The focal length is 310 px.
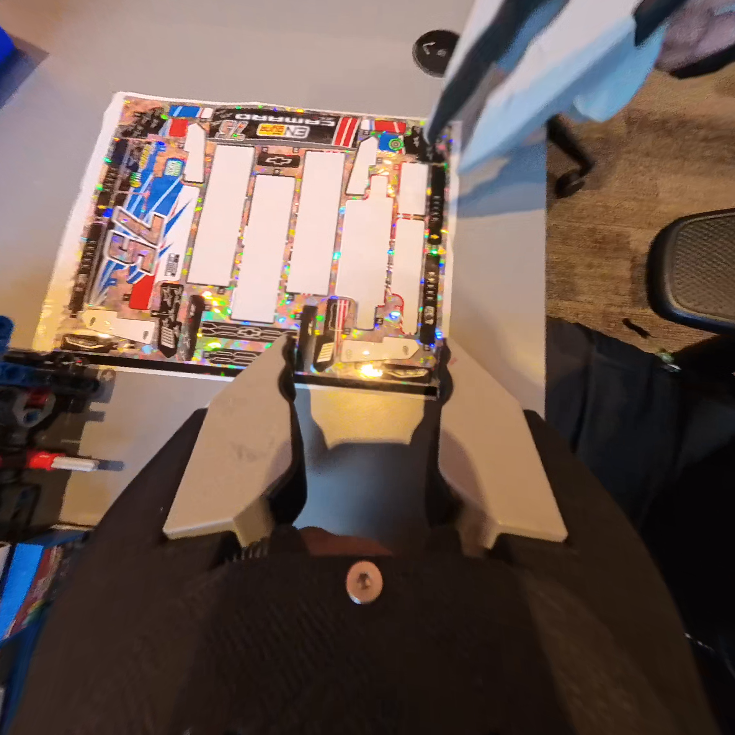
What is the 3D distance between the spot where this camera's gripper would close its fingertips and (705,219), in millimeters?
221

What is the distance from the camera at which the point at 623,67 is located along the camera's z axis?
12.1cm

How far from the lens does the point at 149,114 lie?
0.177 meters

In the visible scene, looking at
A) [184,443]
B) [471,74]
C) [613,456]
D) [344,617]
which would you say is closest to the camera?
[344,617]

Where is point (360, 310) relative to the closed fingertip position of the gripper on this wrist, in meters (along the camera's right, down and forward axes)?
(-0.004, -0.014, 0.004)

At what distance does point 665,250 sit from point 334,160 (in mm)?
209

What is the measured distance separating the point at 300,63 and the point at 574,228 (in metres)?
0.998

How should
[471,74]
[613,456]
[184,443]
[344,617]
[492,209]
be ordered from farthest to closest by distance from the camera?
[613,456] → [492,209] → [471,74] → [184,443] → [344,617]

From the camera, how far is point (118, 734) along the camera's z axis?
0.037 metres

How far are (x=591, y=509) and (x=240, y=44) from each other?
284 mm

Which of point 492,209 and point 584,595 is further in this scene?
point 492,209

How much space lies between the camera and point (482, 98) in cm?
18.0

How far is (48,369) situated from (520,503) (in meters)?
0.171

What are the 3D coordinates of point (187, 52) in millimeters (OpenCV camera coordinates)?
(-108, -189, 185)

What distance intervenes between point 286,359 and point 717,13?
23.4 centimetres

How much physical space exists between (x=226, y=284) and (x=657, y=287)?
256 mm

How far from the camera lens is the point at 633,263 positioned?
886 mm

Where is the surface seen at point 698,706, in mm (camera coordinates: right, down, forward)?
(44, 46, 41)

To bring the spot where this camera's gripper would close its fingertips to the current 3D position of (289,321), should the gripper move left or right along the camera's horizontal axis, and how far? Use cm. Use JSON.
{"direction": "left", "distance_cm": 3.9}

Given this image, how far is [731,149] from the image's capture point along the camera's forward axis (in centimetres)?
95.4

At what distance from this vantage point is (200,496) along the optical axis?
67 millimetres

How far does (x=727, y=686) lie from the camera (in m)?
0.144

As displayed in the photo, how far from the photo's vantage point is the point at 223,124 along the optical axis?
0.176 m

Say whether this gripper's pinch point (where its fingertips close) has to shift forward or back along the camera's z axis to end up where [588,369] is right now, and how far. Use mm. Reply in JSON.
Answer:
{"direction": "forward", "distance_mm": 95}

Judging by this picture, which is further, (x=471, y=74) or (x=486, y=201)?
(x=486, y=201)

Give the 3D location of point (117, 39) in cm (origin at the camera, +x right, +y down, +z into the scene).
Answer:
(-15.2, -19.9, 18.7)

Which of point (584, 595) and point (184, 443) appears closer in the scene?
point (584, 595)
